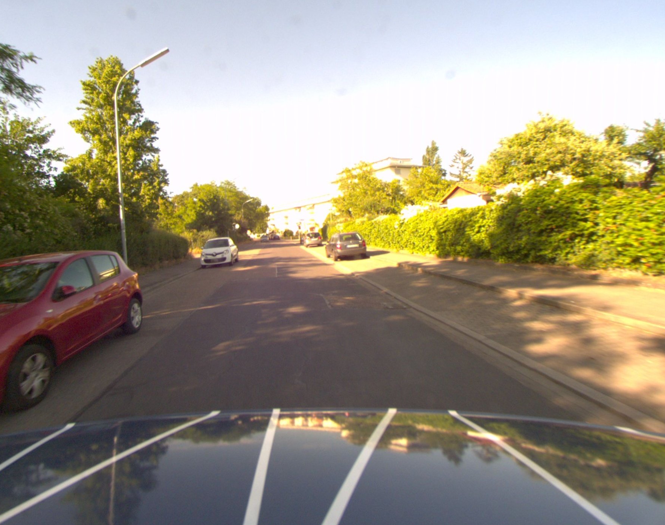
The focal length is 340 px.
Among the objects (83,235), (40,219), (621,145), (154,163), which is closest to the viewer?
(40,219)

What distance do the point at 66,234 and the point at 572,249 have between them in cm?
1409

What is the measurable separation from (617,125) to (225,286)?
14824mm

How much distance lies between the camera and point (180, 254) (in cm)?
1997

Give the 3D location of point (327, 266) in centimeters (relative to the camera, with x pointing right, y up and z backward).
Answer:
(-43, -18, -1676)

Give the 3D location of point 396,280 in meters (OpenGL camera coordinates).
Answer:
(1.91, -0.55, -11.55)

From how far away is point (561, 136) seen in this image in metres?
12.4

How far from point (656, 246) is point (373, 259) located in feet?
36.9

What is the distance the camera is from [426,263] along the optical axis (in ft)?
45.9

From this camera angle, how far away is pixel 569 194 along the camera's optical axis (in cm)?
836

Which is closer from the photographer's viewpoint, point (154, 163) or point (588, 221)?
point (588, 221)

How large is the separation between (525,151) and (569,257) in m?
5.20

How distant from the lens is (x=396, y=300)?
28.7ft

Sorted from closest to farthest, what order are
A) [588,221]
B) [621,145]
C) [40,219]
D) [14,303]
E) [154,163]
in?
[14,303], [588,221], [40,219], [621,145], [154,163]

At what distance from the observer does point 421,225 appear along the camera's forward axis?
15.6 metres

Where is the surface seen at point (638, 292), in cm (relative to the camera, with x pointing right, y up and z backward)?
(544, -51, -734)

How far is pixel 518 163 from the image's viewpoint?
12423mm

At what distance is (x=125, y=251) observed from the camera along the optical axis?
12591mm

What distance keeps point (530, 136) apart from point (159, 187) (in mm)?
29197

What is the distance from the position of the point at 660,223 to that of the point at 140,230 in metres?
18.2

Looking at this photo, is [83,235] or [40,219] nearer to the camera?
[40,219]

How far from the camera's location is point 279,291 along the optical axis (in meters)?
9.75

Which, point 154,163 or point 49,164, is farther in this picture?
point 154,163
